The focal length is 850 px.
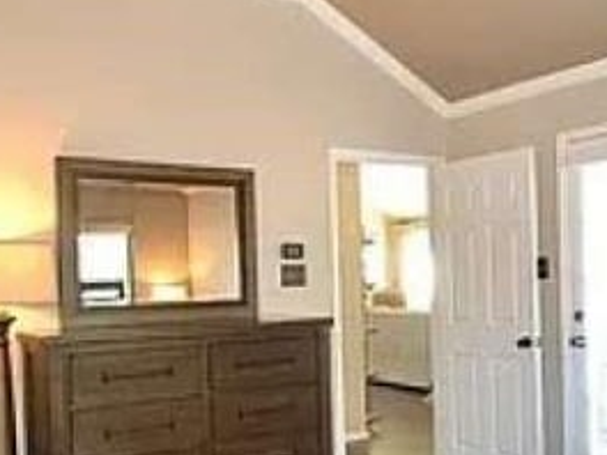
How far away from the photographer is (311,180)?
4.82m

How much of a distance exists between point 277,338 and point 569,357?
5.52 feet

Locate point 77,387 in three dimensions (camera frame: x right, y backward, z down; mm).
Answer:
(-902, -3473, 646)

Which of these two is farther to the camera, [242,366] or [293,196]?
[293,196]

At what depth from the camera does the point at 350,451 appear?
6243 mm

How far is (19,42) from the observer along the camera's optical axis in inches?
156

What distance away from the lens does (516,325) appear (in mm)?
4841

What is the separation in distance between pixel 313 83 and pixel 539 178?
1.38 meters

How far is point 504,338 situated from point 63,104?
8.94ft

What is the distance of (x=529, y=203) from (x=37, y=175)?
2.59 m

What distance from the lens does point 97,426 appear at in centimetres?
350

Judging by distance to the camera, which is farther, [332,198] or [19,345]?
[332,198]

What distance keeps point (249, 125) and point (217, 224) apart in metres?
0.62

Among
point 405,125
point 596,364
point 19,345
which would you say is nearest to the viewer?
point 19,345

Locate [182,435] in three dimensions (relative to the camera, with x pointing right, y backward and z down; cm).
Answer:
(-52, -369, 90)

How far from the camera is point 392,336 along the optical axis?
998cm

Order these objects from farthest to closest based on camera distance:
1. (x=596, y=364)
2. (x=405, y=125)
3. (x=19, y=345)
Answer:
(x=405, y=125) > (x=596, y=364) > (x=19, y=345)

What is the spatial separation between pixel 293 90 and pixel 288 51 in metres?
0.21

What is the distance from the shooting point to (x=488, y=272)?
5.04 meters

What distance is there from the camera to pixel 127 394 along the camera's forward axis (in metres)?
3.57

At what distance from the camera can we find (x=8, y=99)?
12.8 ft

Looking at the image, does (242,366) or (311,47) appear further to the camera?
(311,47)

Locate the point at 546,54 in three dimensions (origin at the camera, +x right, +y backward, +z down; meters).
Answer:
(1.29, -4.48, -0.91)
